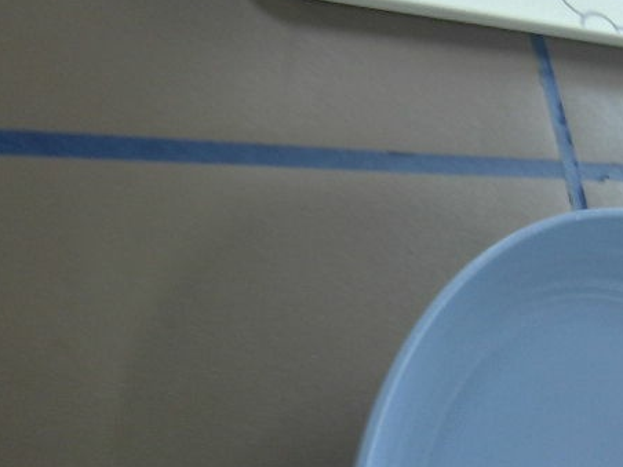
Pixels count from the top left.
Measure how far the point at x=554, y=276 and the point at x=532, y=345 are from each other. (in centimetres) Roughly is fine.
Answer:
2
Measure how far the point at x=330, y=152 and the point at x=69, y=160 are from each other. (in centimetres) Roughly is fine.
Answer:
9
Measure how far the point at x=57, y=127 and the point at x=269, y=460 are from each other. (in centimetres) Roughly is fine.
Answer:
13
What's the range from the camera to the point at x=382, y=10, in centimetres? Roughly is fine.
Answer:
28
